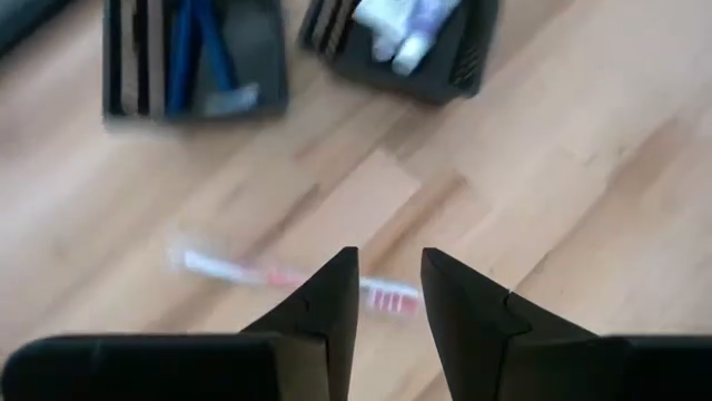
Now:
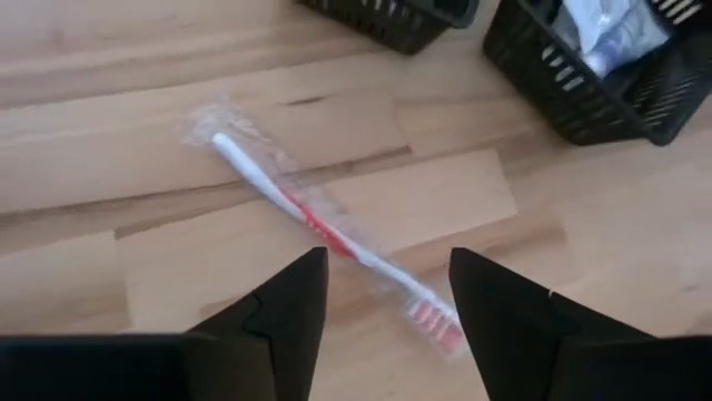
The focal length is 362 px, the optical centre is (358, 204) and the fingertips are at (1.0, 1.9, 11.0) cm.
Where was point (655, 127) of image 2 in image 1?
[467, 81]
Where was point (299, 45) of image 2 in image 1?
[206, 158]
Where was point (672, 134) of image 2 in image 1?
[476, 83]
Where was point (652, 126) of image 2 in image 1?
[464, 81]
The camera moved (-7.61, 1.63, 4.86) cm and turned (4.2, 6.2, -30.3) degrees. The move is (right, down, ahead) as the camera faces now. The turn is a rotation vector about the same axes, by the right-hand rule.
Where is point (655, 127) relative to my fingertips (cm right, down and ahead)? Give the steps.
Same point in image 1: (467, 81)
Lens distortion: small
Corrected for the turn = (467, 81) rotated by (-4.2, -6.2, 30.3) degrees = (464, 170)
Shift in x = 464 − 655 = -191 px
Pixels from centre = 464 − 358 = 106 px
Depth = (focal length × move right − pixels from centre × move ahead) ÷ shift = (362 × (-7.61) − 106 × 4.86) ÷ (-191) = (-2754.82 − 515.16) ÷ (-191) = -3269.98 ÷ (-191) = 17.1 cm
Right of the camera ≈ 14.2 cm
Down from the camera ≈ -3.7 cm
Offset = (right, down, depth) − fingertips = (14.2, -3.7, 17.1) − (1.0, 1.9, 11.0) = (13.2, -5.6, 6.1) cm
If I closed now, would that point be between the fingertips? no
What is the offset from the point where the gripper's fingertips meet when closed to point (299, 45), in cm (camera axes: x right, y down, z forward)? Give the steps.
Same point in image 1: (206, 158)
Lens distortion: small
Corrected for the turn = (206, 158) rotated by (-4.2, -6.2, 30.3) degrees = (202, 99)
Shift in x = 202 − 299 = -97 px
Pixels from centre = 202 − 358 = -156 px
Depth = (focal length × move right − pixels from centre × move ahead) ÷ shift = (362 × (-7.61) − (-156) × 4.86) ÷ (-97) = (-2754.82 − (-758.16)) ÷ (-97) = -1996.66 ÷ (-97) = 20.6 cm
Right of the camera = (x − centre x) × depth ÷ focal length = (299 − 358) × 20.6 ÷ 362 = -3.4 cm
Down from the camera = (y − centre y) × depth ÷ focal length = (45 − 204) × 20.6 ÷ 362 = -9.0 cm
Offset = (right, down, depth) − fingertips = (-3.4, -9.0, 20.6) − (1.0, 1.9, 11.0) = (-4.4, -10.9, 9.6) cm
If I closed now, would that point be between the fingertips? no
